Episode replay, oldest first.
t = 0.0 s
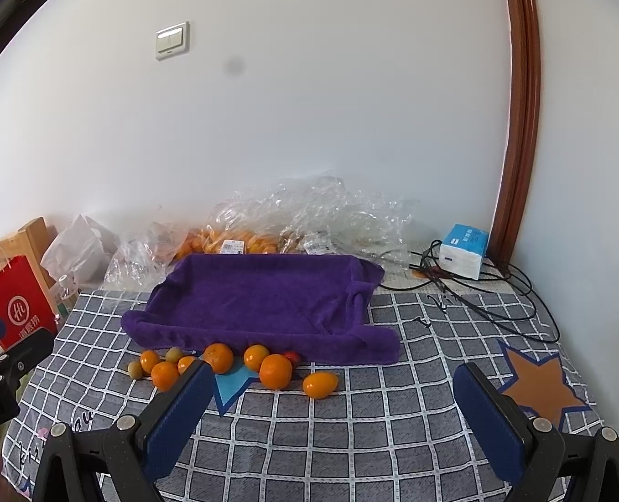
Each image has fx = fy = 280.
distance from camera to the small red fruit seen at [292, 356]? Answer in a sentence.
The small red fruit seen at [292, 356] sits 0.331 metres from the camera.
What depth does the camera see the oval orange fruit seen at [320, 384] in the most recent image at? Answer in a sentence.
Along the camera's viewing axis, the oval orange fruit seen at [320, 384] in the most recent image is 0.288 metres out.
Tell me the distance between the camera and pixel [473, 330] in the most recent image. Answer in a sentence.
The range from the camera to pixel [473, 330] in the most recent image is 0.367 metres.
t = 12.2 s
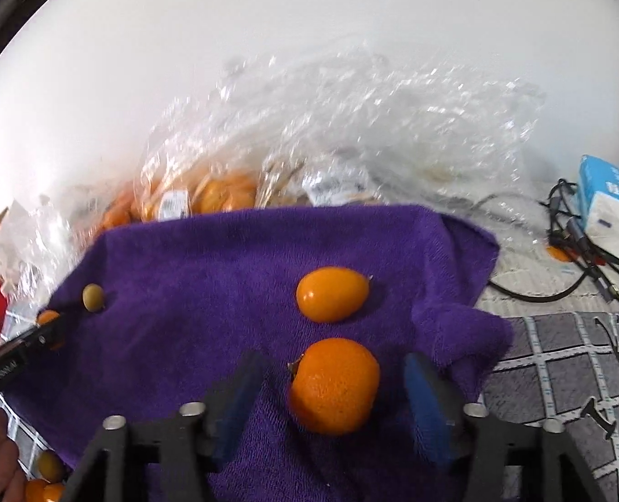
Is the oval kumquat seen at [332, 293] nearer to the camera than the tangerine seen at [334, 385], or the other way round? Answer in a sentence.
Looking at the tangerine seen at [334, 385] and the oval kumquat seen at [332, 293], what sits nearer the lens is the tangerine.
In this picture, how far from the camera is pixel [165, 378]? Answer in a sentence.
Pixel [165, 378] is at a depth of 0.147 metres.
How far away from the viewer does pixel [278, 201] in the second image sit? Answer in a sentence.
The photo places pixel [278, 201] in the second image at a depth of 0.228 metres.
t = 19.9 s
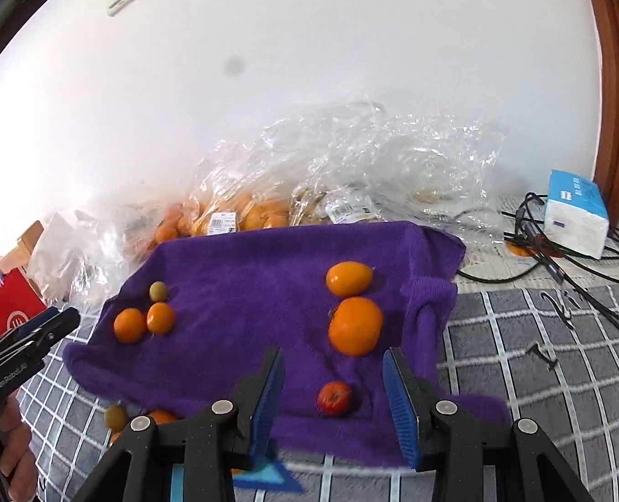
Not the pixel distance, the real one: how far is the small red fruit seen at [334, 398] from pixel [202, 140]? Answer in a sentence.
The distance of the small red fruit seen at [334, 398] from pixel [202, 140] is about 0.444 metres.
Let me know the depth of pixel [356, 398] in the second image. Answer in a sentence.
Pixel [356, 398] in the second image sits 0.094 metres from the camera.
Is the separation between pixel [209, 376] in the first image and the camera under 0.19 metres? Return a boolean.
true
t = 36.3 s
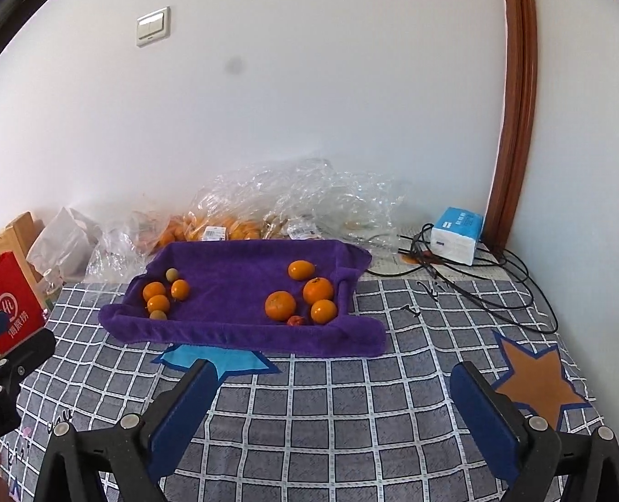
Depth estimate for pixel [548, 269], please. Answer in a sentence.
Pixel [548, 269] has a depth from the camera of 0.409 metres.
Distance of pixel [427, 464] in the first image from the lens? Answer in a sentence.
Along the camera's viewing axis, pixel [427, 464] in the first image is 0.199 metres out.
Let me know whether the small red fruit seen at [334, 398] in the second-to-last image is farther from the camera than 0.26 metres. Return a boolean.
false
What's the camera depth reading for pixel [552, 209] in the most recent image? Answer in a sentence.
Pixel [552, 209] in the most recent image has a depth from the camera of 0.395 metres.
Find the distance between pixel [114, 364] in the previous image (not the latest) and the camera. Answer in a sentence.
The estimated depth of pixel [114, 364] in the previous image (not the latest) from the camera is 0.225 metres.
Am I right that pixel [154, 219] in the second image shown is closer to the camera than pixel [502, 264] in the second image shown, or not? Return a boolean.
false
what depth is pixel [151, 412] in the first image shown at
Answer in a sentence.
From where the picture was taken, pixel [151, 412] in the first image shown is about 0.067 metres away.
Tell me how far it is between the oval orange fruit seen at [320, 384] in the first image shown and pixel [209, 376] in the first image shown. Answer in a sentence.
The straight-line distance between the oval orange fruit seen at [320, 384] in the first image shown and pixel [209, 376] in the first image shown is 0.218 metres.
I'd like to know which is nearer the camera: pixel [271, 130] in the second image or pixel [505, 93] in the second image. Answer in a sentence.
Between pixel [505, 93] in the second image and pixel [271, 130] in the second image, the nearer to the camera turns out to be pixel [505, 93] in the second image.
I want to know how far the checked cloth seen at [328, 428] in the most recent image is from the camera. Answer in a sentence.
The distance between the lens and the checked cloth seen at [328, 428] in the most recent image is 0.237 metres.
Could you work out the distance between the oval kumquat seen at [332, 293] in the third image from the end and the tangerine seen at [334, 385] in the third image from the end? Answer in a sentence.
The distance separating the oval kumquat seen at [332, 293] in the third image from the end and the tangerine seen at [334, 385] in the third image from the end is roughly 0.059 metres.
